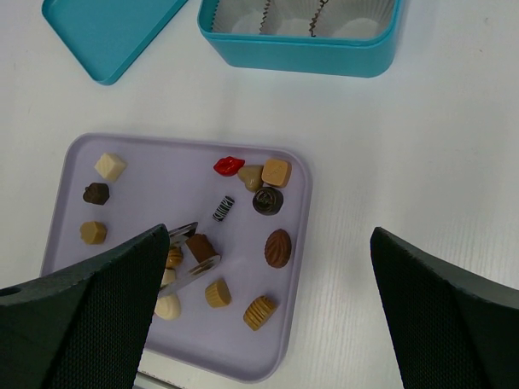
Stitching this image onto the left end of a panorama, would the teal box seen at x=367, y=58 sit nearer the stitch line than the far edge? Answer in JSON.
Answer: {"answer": "yes"}
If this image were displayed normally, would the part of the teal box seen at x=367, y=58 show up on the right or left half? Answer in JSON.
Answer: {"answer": "right"}
